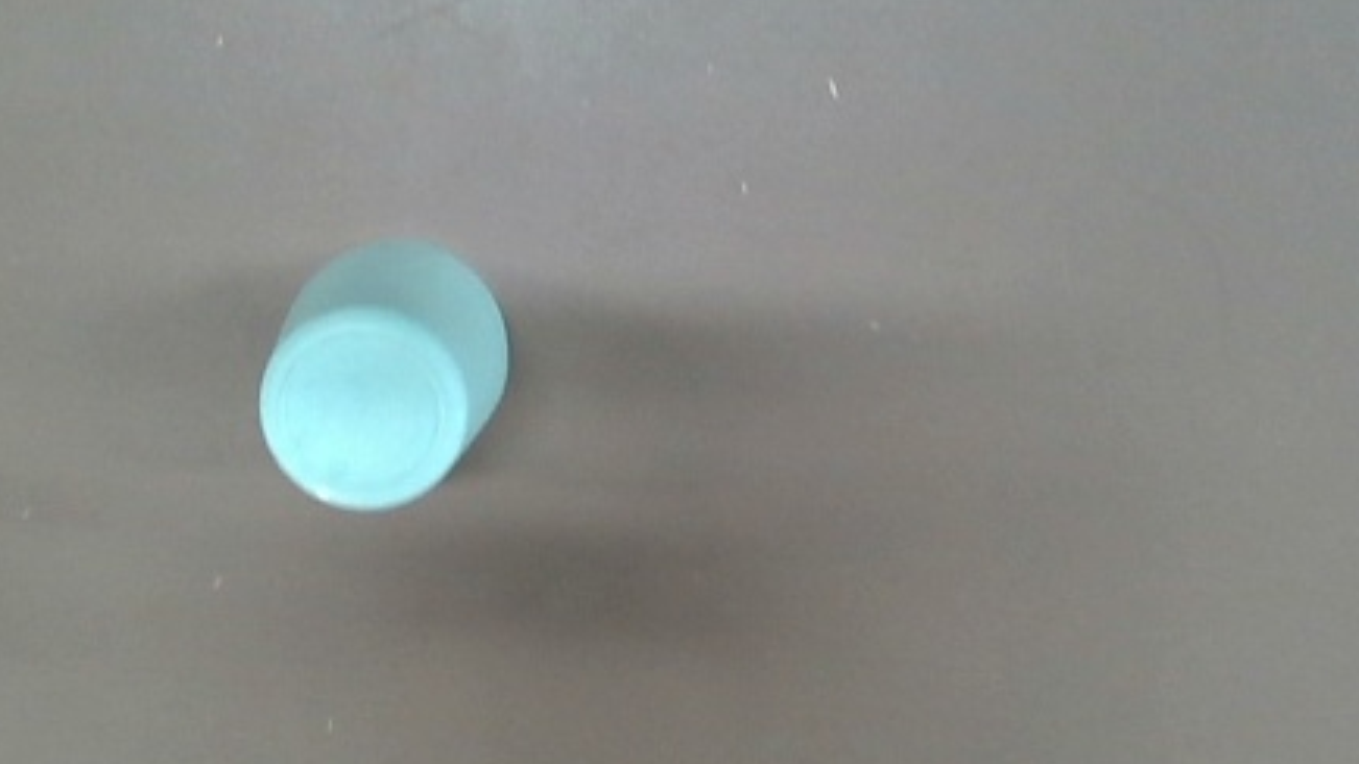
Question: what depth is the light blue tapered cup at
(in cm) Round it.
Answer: From where the picture was taken, the light blue tapered cup is about 32 cm away.

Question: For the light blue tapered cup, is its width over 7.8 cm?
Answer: No.

